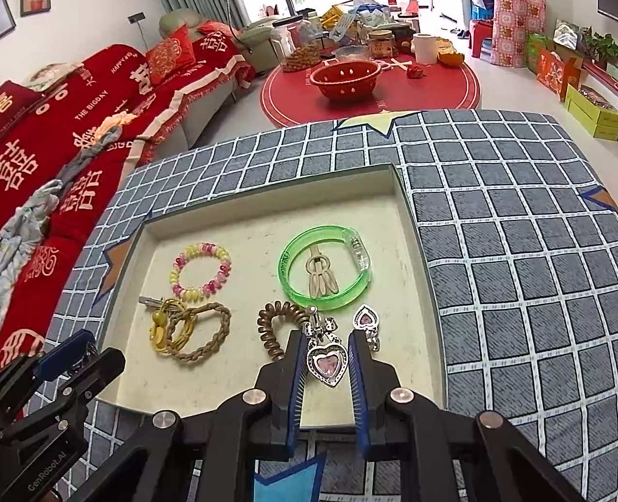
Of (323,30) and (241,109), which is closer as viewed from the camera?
(323,30)

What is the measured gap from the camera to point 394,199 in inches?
10.74

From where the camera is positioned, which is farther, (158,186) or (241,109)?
(241,109)

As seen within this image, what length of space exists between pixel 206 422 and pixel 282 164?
13.00 inches

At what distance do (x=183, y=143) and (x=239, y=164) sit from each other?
119.1cm

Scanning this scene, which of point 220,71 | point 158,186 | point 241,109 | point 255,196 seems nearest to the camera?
point 255,196

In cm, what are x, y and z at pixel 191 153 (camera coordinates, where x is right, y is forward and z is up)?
(-20.2, 46.1, 16.7)

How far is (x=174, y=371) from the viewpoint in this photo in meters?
0.222

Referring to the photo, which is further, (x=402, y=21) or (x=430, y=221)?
(x=402, y=21)

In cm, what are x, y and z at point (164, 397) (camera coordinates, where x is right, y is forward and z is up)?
(-12.6, 21.0, -12.3)

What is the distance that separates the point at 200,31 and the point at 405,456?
2865 millimetres

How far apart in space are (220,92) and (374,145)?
5.883 ft

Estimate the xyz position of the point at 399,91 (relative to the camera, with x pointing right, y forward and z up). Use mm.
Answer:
(225, 660, 413)

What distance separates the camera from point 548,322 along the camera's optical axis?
163mm

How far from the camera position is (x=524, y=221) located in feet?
0.719

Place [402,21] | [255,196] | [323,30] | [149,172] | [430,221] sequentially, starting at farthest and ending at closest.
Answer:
[323,30] → [402,21] → [149,172] → [255,196] → [430,221]

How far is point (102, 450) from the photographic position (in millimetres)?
189

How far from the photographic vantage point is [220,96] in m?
1.736

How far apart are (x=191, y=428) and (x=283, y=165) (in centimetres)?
33.1

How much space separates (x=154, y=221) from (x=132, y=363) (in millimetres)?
163

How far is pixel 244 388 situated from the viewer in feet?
0.654

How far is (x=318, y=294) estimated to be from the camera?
215 millimetres

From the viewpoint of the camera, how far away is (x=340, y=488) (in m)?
0.142
